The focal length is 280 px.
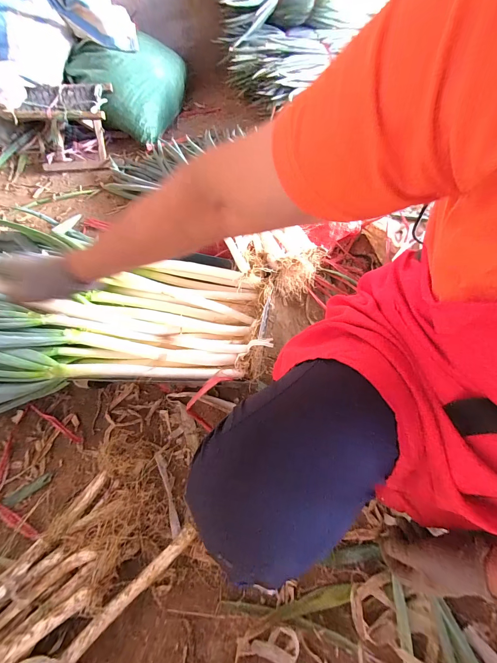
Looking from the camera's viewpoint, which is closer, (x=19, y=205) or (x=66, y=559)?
(x=66, y=559)

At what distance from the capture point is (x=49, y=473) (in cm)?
61.2

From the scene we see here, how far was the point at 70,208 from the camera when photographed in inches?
39.66

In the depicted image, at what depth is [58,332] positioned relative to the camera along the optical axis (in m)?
0.57

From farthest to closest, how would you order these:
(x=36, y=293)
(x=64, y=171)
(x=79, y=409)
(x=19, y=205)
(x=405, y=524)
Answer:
1. (x=64, y=171)
2. (x=19, y=205)
3. (x=79, y=409)
4. (x=405, y=524)
5. (x=36, y=293)

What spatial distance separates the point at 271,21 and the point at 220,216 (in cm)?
153.4

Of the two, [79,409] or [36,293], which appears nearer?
[36,293]

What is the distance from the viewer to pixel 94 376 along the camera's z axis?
1.802 feet

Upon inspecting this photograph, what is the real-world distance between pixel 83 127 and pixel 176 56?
63.7 centimetres

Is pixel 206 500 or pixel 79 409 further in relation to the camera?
pixel 79 409

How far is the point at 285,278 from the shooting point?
0.66 m

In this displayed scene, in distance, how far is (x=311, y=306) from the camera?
0.78 meters

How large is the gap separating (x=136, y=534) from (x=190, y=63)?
1.93 meters

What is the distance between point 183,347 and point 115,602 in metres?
0.42

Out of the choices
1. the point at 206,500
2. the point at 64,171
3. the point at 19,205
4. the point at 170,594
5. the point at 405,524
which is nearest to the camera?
the point at 206,500

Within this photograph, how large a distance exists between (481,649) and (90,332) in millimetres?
862

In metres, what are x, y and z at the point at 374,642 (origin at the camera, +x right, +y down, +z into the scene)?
(0.202, 0.489, 0.488)

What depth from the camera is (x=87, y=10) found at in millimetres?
1005

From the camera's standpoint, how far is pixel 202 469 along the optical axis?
0.23 metres

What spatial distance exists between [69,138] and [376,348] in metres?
1.49

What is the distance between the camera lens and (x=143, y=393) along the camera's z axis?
68.0cm

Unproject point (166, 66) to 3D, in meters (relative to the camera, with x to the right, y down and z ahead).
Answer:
(-0.377, -1.235, 1.208)

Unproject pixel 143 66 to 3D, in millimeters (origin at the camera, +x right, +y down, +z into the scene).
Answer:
(-447, -1134, 1110)
